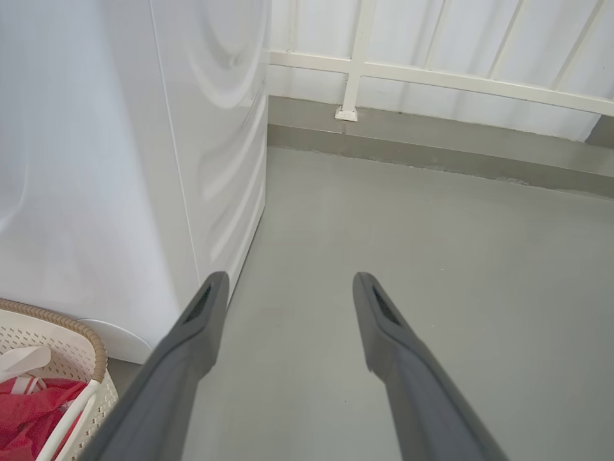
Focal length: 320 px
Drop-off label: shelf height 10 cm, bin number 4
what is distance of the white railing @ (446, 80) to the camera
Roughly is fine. 40 in.
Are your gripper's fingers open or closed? The gripper's fingers are open, with nothing held between them.
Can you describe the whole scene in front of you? I see a smooth grey floor with a low ledge and a pale railing along the far side. A large white appliance-like object stands on the left, with a cream basket holding red fabric near it. My two dark gripper fingers reach in from the bottom.
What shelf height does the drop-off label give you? The label gives a shelf height of 10 cm.
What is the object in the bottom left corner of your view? A laundry basket.
